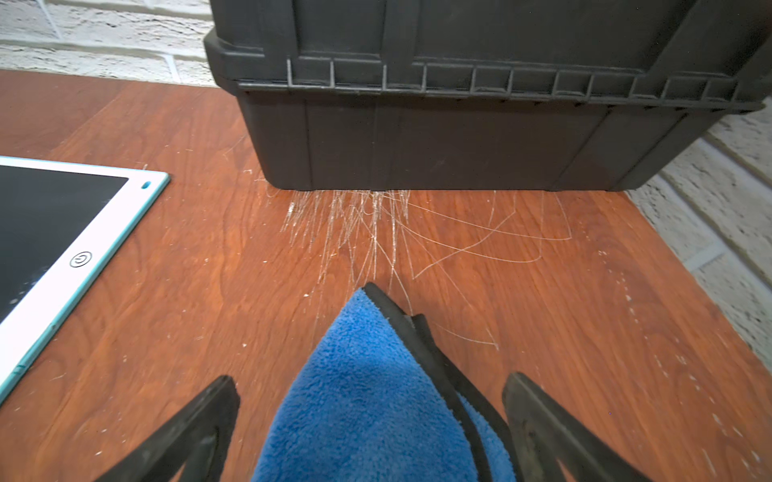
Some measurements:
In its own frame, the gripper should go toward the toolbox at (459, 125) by 6.0 cm to the right and 6.8 cm up.
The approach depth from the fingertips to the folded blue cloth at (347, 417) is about 1.9 cm.
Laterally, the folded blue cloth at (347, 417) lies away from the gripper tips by 1.4 cm to the left.
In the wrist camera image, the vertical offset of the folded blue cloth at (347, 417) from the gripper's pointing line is 4.4 cm down.
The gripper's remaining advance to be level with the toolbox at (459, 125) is 14.7 cm.
